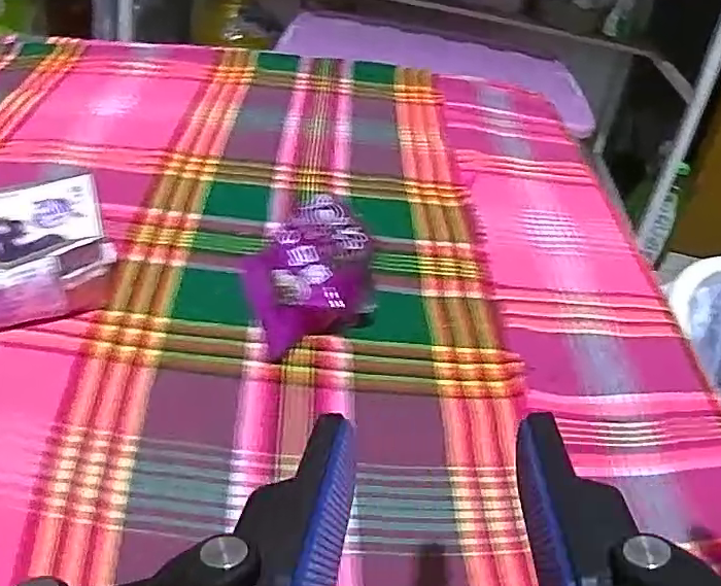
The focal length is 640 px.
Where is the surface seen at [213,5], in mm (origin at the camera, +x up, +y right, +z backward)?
(623, -338, -1270)

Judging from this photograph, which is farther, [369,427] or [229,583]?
[369,427]

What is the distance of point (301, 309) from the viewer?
24.5cm

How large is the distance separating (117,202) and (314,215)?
0.414ft

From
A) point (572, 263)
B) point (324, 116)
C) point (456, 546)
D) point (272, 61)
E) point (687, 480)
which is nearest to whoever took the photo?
point (456, 546)

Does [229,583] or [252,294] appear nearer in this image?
[229,583]

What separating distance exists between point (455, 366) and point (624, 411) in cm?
7.4

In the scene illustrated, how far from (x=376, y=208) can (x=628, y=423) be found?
171 mm

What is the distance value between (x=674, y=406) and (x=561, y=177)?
19.1 centimetres

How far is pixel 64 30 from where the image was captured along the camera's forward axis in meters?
1.023

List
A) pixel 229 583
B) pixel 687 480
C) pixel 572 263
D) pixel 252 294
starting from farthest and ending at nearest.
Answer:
1. pixel 572 263
2. pixel 252 294
3. pixel 687 480
4. pixel 229 583

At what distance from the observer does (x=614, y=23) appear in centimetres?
112.9

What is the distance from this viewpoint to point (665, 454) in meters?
0.229

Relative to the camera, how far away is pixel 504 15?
1135 mm

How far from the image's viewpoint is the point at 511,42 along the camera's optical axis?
3.979 ft

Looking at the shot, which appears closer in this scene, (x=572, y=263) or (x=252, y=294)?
(x=252, y=294)

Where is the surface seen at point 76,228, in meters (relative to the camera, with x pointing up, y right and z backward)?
(0.025, -0.115, -0.236)

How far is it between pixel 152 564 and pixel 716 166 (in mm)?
1275

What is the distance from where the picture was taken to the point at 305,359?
0.817 ft

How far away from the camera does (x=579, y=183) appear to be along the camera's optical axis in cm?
39.1

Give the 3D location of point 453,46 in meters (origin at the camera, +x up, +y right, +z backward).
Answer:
(0.466, 0.169, -1.127)

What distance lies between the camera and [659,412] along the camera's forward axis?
0.247m

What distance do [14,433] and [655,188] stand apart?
1.134m
